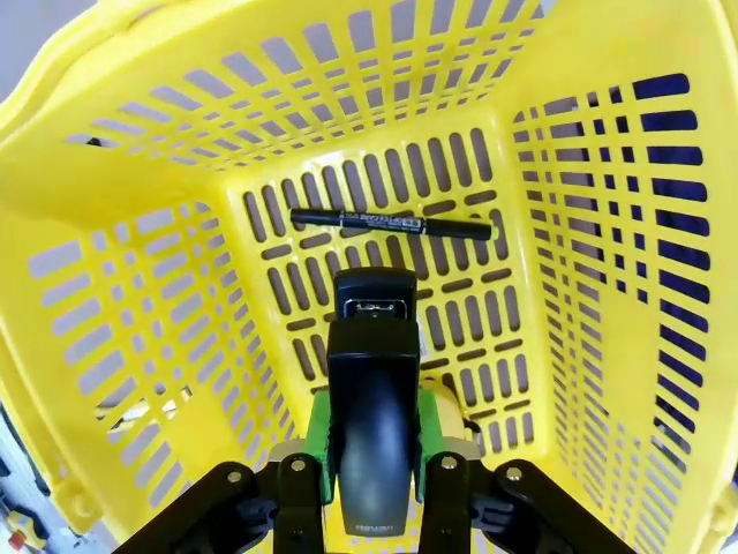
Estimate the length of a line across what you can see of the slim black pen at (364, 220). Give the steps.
Real size ~ 12.7 cm
Edges: (290, 214), (490, 232)
Size in the image = sqrt((490 - 290)**2 + (232 - 214)**2) = 201 px
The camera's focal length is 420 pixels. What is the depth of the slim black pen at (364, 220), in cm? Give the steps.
Depth = focal length * real size / size in the image = 420 * 12.7 / 201 = 26.5 cm
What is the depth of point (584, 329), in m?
0.216
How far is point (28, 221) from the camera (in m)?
0.115
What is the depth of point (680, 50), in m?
0.086
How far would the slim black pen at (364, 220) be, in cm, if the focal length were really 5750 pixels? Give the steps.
Depth = focal length * real size / size in the image = 5750 * 12.7 / 201 = 363.3 cm
